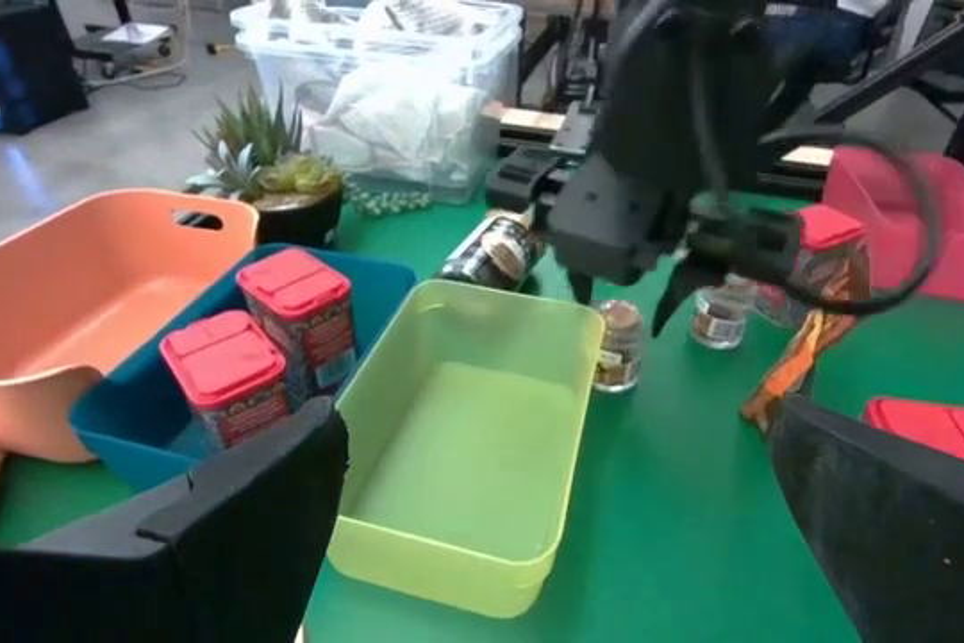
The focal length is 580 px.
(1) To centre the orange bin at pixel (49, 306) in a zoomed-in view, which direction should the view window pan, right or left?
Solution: Left
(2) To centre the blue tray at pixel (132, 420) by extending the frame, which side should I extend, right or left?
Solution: Left
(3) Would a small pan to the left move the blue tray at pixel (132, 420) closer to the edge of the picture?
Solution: No
